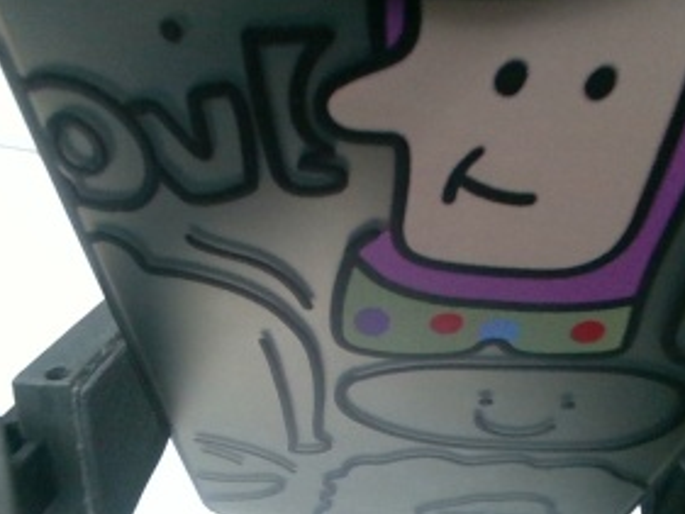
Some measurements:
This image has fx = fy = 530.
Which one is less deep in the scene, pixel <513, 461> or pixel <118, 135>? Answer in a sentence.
Of pixel <513, 461> and pixel <118, 135>, the camera is closer to pixel <118, 135>.
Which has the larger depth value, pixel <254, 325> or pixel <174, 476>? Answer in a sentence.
Ranking pixel <254, 325> and pixel <174, 476> by depth, the farther comes out as pixel <174, 476>.
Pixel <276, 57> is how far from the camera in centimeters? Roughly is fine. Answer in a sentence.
The camera sees pixel <276, 57> at a depth of 4 cm.
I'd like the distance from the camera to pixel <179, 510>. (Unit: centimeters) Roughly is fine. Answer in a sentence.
Pixel <179, 510> sits 17 cm from the camera.
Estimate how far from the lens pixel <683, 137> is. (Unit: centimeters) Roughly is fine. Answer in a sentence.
From where the picture was taken, pixel <683, 137> is about 4 cm away.
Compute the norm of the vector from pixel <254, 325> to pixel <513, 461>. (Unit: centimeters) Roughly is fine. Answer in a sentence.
Taking depth into account, pixel <254, 325> and pixel <513, 461> are 4 cm apart.
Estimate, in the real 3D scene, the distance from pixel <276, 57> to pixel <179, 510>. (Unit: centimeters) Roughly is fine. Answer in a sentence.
Going straight from pixel <276, 57> to pixel <179, 510> covers 17 cm.
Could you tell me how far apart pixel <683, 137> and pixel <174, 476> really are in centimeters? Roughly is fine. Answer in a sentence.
The real-world distance between pixel <683, 137> and pixel <174, 476> is approximately 18 cm.
